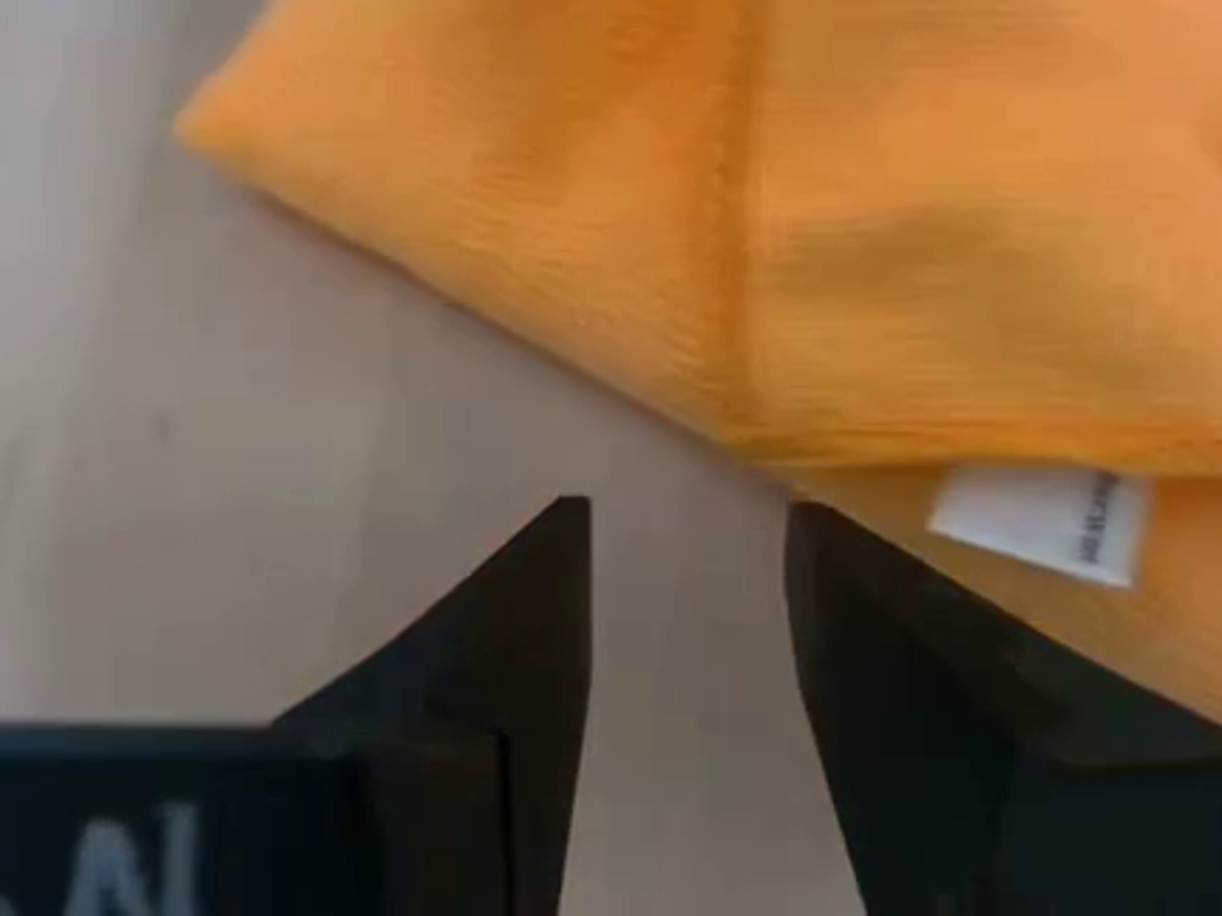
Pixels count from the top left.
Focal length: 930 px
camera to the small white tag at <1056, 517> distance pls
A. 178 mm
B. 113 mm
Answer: B. 113 mm
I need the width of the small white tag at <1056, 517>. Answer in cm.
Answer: 1.2 cm
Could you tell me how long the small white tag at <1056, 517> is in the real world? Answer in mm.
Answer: 25 mm
